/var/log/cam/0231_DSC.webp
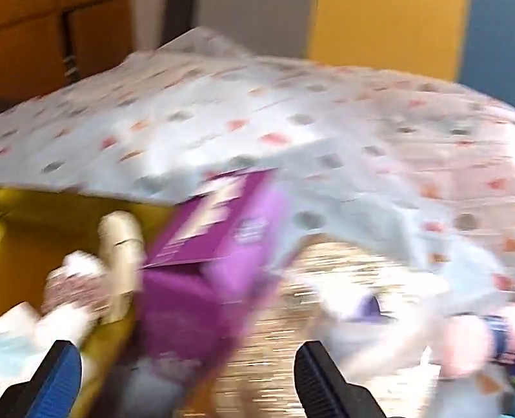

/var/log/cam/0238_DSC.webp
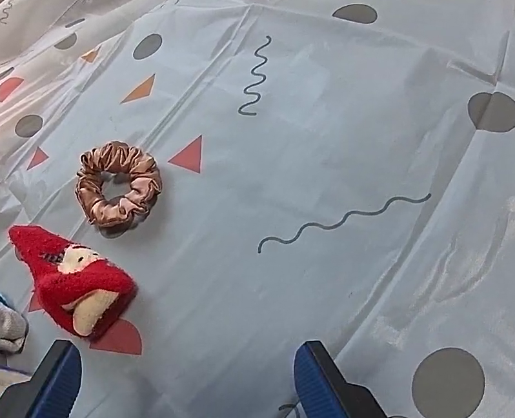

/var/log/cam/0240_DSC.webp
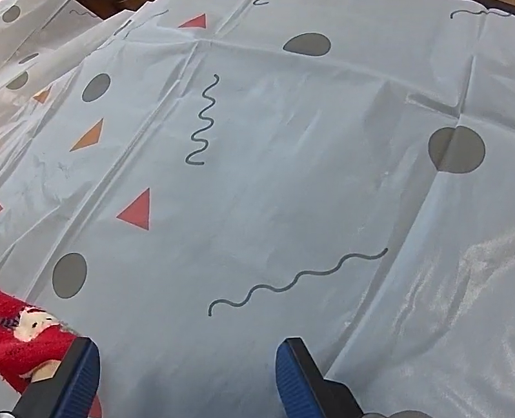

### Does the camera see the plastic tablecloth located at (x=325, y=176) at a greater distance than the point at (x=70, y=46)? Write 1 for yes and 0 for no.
0

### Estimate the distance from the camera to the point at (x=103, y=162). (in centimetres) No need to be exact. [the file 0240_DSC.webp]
26 centimeters

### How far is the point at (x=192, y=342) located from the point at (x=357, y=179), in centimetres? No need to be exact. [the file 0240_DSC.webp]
11 centimeters

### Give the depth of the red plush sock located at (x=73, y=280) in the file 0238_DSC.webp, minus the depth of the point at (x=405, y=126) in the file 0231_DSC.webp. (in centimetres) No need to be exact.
-54 centimeters

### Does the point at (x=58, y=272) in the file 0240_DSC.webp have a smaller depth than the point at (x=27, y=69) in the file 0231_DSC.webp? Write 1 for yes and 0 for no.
1

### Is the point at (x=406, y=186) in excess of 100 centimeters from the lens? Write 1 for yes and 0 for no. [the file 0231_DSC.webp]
0

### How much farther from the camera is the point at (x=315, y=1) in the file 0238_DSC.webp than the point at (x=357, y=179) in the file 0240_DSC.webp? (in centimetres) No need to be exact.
8 centimeters

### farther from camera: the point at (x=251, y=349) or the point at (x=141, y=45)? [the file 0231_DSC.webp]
the point at (x=141, y=45)

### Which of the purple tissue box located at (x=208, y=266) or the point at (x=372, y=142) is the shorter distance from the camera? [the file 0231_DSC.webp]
the purple tissue box located at (x=208, y=266)

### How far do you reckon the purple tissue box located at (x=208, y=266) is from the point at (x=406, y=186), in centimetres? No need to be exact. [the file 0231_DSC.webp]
46 centimeters

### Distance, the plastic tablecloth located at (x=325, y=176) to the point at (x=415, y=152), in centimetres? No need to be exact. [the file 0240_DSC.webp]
5 centimeters

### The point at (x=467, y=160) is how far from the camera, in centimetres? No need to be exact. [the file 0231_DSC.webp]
56 centimeters

